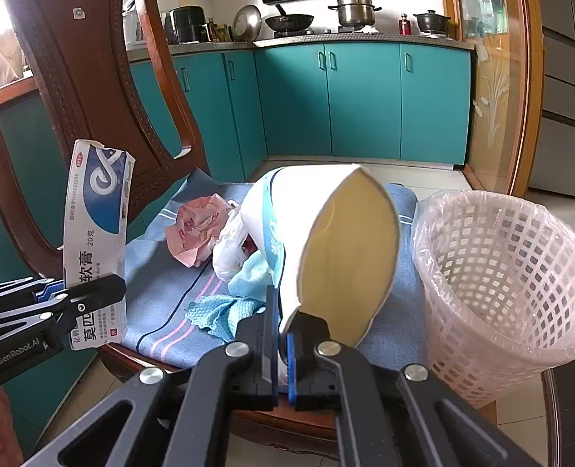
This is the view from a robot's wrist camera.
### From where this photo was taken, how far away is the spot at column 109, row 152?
~5.7 in

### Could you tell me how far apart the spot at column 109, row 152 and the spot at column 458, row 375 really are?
~15.1 in

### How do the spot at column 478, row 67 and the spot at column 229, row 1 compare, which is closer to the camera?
the spot at column 478, row 67

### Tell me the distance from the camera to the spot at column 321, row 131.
~62.1 in

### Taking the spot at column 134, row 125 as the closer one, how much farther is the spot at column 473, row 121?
~34.1 in

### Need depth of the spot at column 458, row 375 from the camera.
~9.5 in

